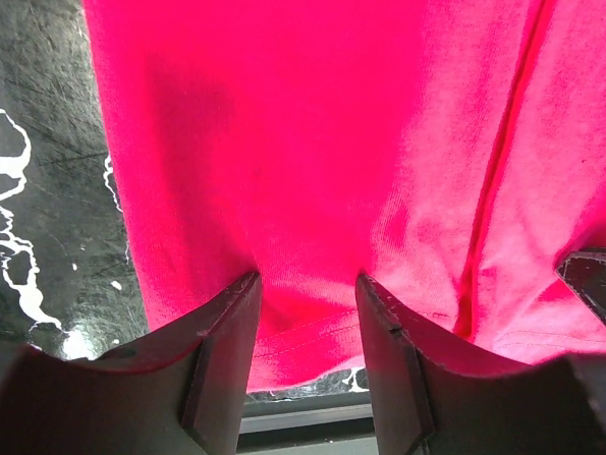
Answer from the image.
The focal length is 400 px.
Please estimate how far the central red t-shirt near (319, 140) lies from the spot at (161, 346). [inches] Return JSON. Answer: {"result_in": 2.9}
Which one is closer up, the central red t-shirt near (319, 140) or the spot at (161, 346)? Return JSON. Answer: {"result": "spot at (161, 346)"}
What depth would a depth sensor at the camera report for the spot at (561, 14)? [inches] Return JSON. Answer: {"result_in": 4.3}
